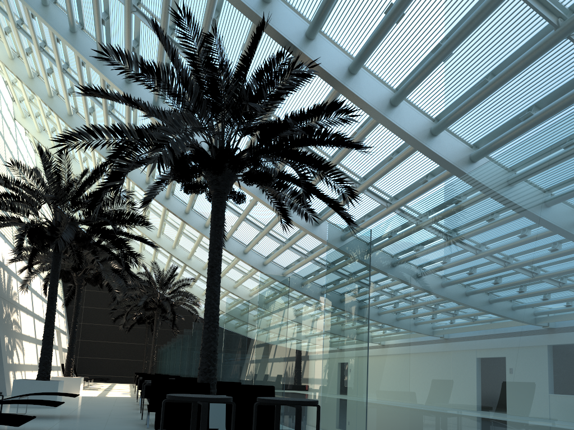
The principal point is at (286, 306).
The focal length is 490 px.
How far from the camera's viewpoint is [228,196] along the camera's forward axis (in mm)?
9179

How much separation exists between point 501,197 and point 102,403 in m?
13.4

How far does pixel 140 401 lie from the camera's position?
1289cm

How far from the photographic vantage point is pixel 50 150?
24434 millimetres

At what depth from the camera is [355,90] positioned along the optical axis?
883 cm

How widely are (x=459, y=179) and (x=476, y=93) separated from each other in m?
5.13

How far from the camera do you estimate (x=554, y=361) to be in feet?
9.42

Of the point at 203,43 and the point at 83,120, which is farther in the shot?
the point at 83,120

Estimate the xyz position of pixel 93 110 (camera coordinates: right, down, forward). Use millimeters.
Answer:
(-7149, -7216, 18040)

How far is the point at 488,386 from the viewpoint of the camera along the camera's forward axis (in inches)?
133

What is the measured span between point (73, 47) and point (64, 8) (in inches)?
45.4

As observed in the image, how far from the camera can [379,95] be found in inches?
353

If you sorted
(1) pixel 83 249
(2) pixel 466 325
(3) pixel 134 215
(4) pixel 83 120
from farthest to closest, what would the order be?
(4) pixel 83 120 → (3) pixel 134 215 → (1) pixel 83 249 → (2) pixel 466 325

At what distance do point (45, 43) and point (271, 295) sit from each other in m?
14.2

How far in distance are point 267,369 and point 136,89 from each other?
33.4 feet

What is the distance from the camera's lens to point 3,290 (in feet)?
55.4

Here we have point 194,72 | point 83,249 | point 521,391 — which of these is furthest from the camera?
point 83,249

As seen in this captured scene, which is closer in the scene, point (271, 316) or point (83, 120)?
point (271, 316)

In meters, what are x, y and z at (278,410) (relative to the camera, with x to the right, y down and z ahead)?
(-0.10, 1.22, 5.73)

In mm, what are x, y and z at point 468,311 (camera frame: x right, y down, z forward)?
(1356, 43, 3643)

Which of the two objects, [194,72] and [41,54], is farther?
[41,54]

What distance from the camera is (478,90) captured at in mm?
7964

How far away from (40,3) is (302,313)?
12.4m
